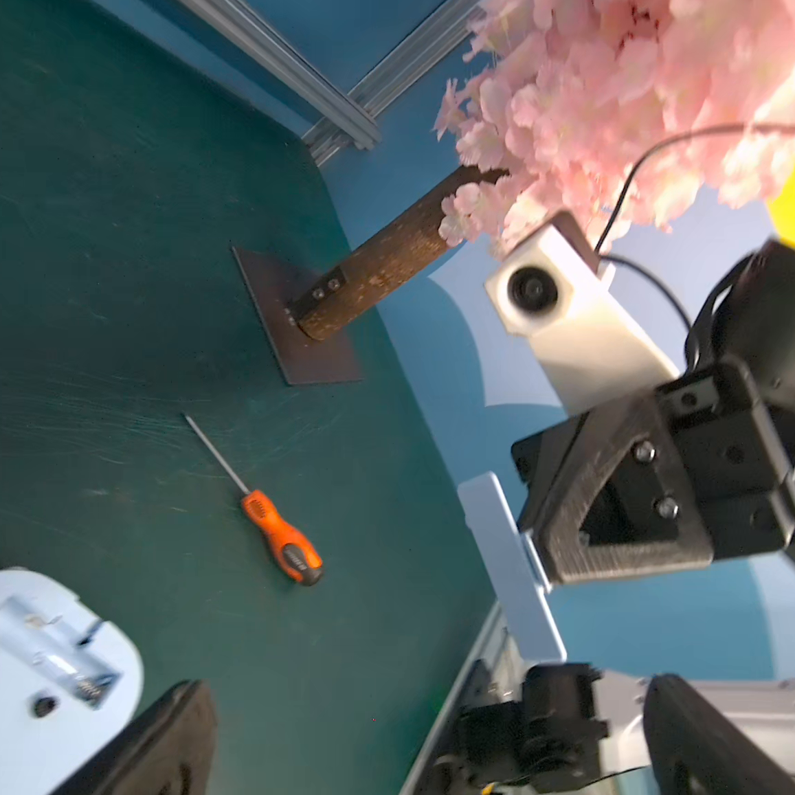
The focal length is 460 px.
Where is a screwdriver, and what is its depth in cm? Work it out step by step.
Pixel: (297, 556)
Endpoints: (193, 419), (316, 583)
Size in pixels = √((316 − 193)² + (583 − 419)²) = 205 px
Physical size ≈ 14.5 cm
Distance = focal length × physical size / size in pixels = 460 × 14.5 / 205 = 32.5 cm
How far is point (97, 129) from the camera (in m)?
0.36
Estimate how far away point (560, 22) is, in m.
0.30
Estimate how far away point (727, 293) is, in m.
0.23
